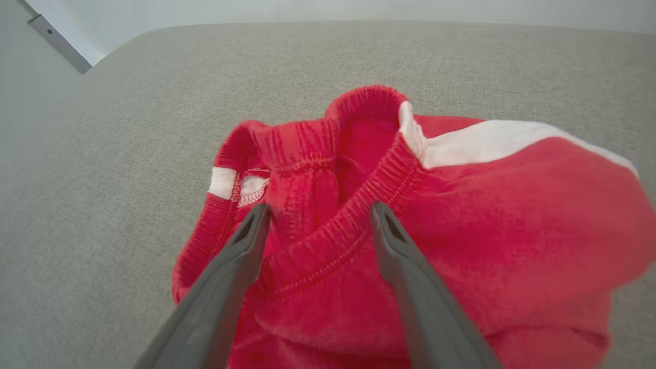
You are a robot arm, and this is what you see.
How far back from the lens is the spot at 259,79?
9.3 in
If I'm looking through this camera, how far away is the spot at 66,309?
6.8 in
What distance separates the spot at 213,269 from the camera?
3.0 in
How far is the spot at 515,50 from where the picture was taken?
7.0 in
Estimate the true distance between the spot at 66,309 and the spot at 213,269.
7.4 in
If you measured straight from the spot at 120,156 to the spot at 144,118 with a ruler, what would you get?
2.0 in
